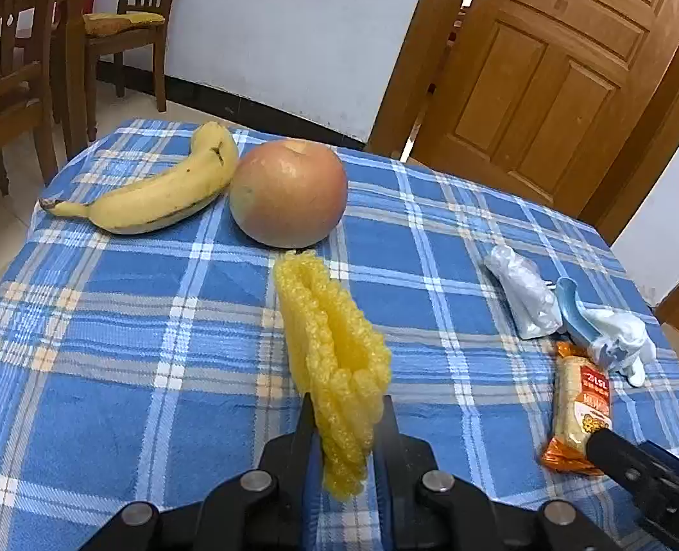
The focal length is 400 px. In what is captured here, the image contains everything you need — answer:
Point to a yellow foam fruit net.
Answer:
(335, 349)

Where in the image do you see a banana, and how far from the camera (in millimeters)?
(158, 191), 208 millimeters

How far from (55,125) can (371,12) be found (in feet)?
4.450

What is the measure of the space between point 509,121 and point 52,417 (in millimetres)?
1658

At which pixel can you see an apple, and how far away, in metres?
(288, 193), 0.207 metres

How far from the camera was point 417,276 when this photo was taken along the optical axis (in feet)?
0.852

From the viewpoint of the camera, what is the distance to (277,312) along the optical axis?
206 mm

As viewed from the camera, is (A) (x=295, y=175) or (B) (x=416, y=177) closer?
(A) (x=295, y=175)

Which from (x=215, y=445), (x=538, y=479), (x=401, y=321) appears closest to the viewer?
(x=215, y=445)

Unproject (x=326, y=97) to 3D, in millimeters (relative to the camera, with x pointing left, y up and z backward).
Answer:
(53, 671, -1375)

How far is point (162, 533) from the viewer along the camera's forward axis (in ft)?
0.199

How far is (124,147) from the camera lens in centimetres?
28.5

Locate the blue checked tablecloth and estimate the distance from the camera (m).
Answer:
(133,367), 0.160 m

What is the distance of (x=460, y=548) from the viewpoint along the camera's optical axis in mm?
53

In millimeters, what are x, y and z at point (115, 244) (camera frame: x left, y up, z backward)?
(134, 21, -209)

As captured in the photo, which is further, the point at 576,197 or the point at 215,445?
the point at 576,197

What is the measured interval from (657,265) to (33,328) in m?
1.674

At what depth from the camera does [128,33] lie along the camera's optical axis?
3.676ft

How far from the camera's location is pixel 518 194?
1.512m

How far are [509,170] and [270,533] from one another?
1.682 metres

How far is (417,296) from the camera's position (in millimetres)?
244
